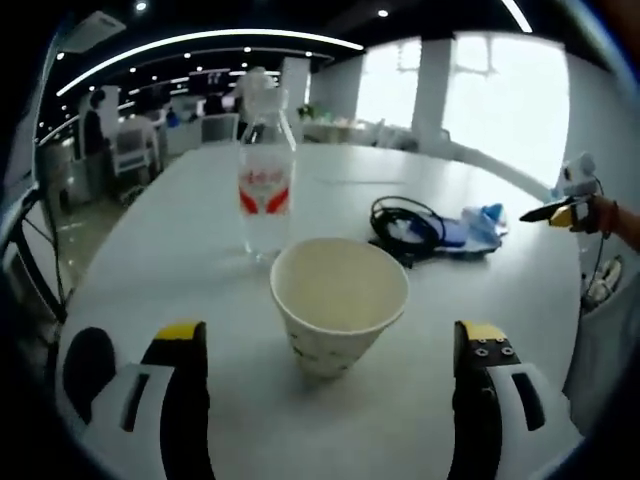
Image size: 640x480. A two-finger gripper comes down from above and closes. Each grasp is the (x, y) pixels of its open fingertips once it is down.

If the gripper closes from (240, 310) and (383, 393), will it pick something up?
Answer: No

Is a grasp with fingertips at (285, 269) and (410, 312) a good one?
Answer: Yes

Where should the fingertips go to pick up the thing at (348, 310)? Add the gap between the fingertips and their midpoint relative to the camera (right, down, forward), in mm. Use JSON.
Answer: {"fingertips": [[263, 294], [407, 323]], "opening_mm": 90, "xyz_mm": [4, 45, 119]}

